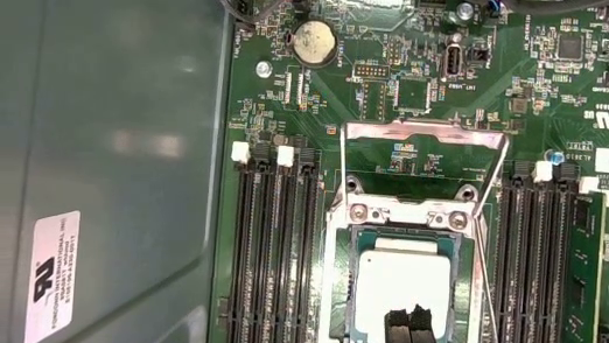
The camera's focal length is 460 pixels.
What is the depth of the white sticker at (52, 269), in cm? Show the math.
Actual size ≈ 2.9 cm
Edges: (47, 336), (57, 216)
Size in the image = √((57 - 47)² + (336 - 216)²) = 120 px
Distance from the camera = focal length × actual size / size in the image = 460 × 2.9 / 120 = 11.1 cm
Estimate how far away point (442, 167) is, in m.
0.22
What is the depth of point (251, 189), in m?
0.22
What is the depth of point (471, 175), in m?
0.22
